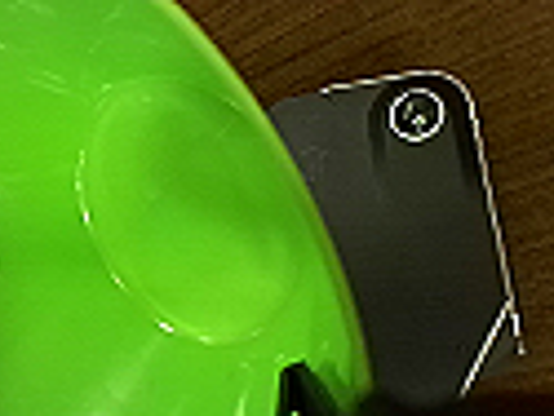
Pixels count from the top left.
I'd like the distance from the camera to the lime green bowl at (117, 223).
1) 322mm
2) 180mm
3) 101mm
2) 180mm
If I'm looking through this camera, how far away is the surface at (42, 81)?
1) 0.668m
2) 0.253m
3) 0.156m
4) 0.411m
3) 0.156m
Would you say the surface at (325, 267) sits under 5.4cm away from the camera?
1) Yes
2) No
2) No
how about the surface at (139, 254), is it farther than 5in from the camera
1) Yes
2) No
1) Yes
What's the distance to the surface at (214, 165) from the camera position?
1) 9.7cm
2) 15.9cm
2) 15.9cm
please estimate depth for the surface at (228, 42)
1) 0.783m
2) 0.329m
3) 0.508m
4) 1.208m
1) 0.783m
